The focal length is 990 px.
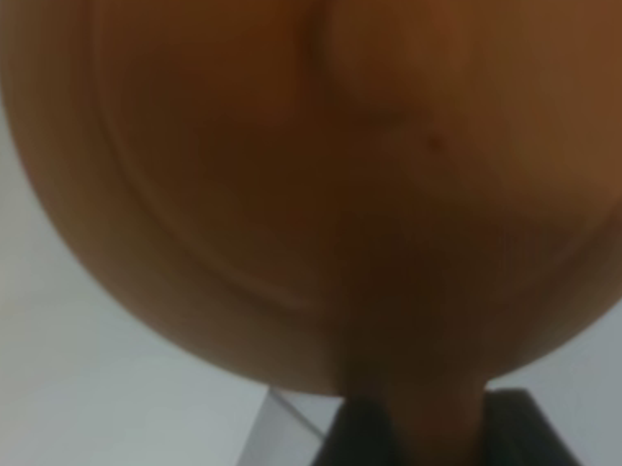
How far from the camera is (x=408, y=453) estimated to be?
0.350ft

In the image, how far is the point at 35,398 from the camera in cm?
31.6

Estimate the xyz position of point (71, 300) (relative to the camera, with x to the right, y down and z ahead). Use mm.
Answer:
(-70, 19, 301)

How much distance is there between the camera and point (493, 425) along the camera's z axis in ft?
0.342

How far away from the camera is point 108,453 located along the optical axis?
0.376 meters

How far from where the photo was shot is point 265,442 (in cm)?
45.9

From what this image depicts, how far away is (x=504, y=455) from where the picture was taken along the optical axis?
98mm

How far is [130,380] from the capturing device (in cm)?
35.4

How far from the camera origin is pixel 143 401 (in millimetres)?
372

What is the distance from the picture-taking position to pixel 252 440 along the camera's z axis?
1.531ft
